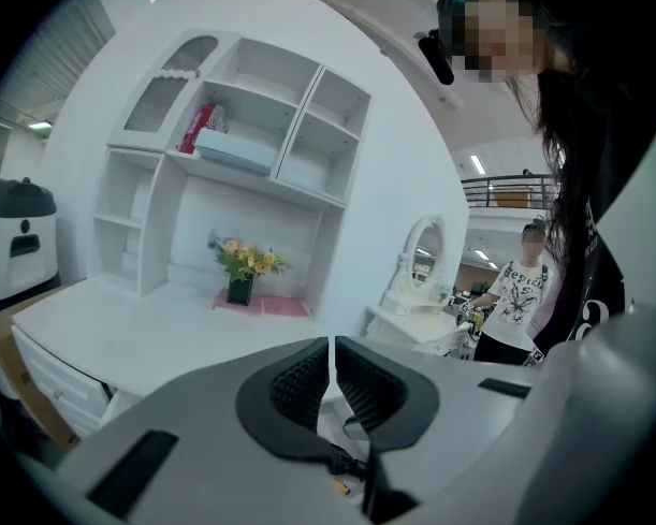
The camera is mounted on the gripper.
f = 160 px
Prompt: When you look at this photo, can you tell me which of the two, pixel <307, 230> or the flower pot located at <242, 270>, is positioned farther away from the camera that took it?
Response: pixel <307, 230>

Prompt: As seen in the photo, which lies farther from the camera: pixel <429, 231> or pixel <396, 231>?
Response: pixel <429, 231>

Prompt: How far does the camera sit from pixel <345, 259>?
Response: 96.4 cm

Prompt: So how far away from us is pixel <408, 277> in this picture?
Response: 119.5 cm

